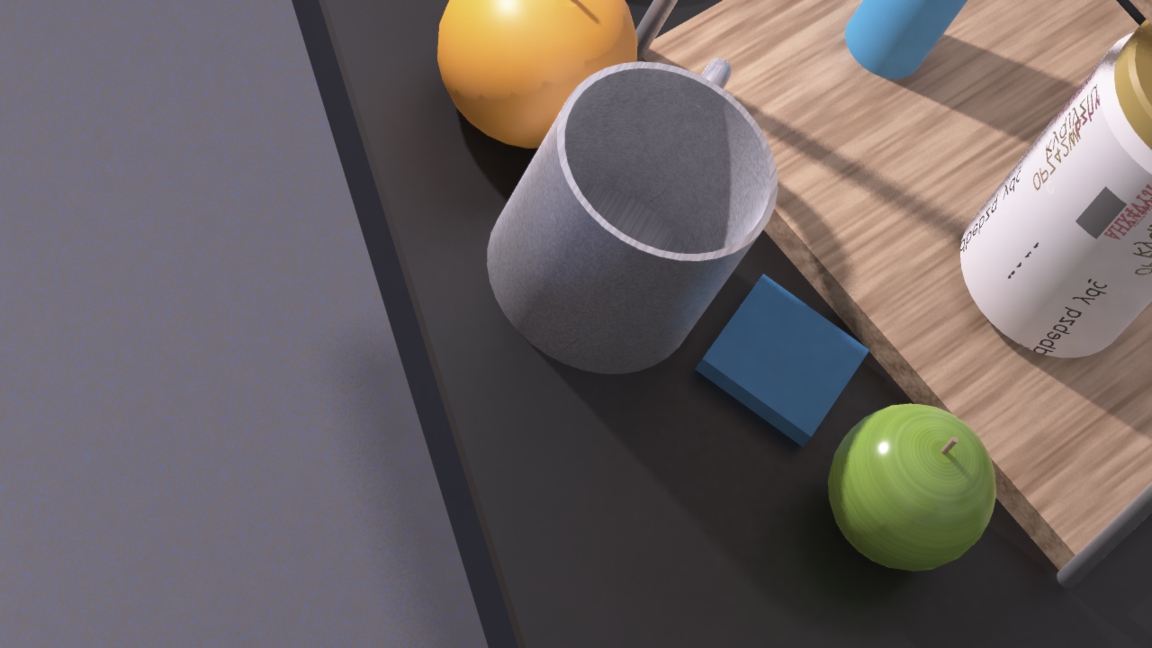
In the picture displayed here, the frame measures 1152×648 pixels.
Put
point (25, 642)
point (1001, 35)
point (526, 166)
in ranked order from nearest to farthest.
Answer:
point (526, 166), point (1001, 35), point (25, 642)

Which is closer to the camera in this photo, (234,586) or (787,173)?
(787,173)

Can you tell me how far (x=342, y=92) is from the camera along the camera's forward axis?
1.257 m

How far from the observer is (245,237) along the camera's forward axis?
215.4 cm

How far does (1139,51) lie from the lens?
3.848ft

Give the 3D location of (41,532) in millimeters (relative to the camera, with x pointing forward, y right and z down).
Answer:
(1993, -339, 132)

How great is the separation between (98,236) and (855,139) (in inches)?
36.30

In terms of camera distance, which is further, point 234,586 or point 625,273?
point 234,586

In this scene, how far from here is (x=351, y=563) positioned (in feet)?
6.739

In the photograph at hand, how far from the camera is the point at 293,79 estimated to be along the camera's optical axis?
2235 millimetres

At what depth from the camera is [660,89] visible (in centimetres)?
120.6

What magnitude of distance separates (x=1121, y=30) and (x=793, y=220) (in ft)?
0.691

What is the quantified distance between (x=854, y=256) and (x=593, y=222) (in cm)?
16.4

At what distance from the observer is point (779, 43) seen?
1.318 metres

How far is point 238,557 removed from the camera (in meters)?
2.029

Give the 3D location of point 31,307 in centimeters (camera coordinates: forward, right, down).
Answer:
(207.2, -36.0, -1.1)

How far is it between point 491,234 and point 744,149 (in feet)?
0.353
